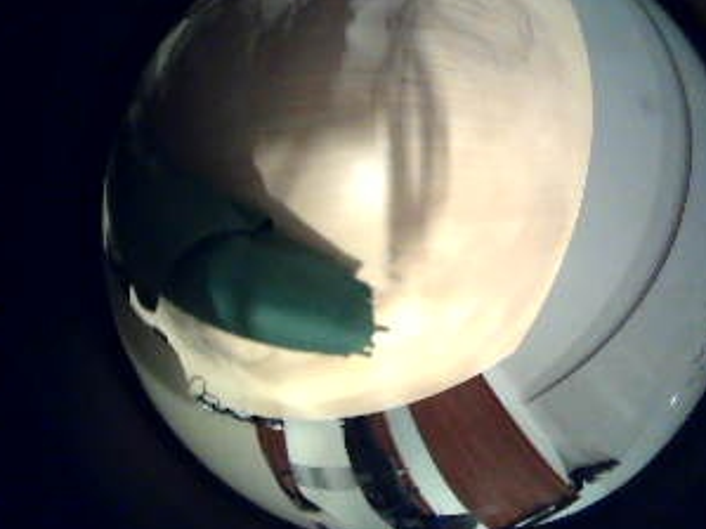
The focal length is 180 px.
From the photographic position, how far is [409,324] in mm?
95

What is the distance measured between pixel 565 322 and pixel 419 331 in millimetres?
740

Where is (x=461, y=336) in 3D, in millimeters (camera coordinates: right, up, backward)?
(75, -59, -114)

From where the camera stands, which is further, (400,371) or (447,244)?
(400,371)

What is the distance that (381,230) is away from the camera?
0.198 feet

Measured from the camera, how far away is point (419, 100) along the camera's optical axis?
3.5 centimetres

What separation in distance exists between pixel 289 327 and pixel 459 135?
0.07m

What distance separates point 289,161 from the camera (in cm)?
4.7

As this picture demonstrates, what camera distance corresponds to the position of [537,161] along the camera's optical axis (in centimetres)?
4.2

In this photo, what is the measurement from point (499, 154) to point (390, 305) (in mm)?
82

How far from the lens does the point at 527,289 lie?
0.10 m

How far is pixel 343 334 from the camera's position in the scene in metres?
0.04

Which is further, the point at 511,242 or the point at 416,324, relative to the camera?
the point at 416,324

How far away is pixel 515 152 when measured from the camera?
41mm

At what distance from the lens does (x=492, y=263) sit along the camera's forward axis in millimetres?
75

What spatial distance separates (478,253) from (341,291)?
0.07 m

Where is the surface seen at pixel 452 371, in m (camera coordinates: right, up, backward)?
(0.092, -0.120, -0.157)

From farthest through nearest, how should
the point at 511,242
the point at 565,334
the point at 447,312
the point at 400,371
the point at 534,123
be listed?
1. the point at 565,334
2. the point at 400,371
3. the point at 447,312
4. the point at 511,242
5. the point at 534,123

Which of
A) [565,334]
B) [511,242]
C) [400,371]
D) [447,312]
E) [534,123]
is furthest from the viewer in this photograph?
[565,334]

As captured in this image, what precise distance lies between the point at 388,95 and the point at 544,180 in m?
0.09

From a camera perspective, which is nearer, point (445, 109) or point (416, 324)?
point (445, 109)

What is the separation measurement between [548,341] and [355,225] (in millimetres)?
880

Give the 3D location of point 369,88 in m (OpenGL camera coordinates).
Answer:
(0.000, 0.047, -0.035)
